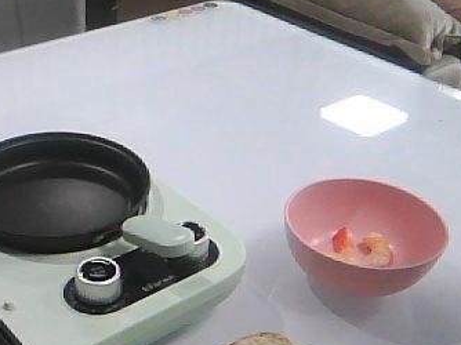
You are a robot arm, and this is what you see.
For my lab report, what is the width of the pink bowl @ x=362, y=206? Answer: 5.0 inches
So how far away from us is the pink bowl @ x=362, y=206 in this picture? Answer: 25.2 inches
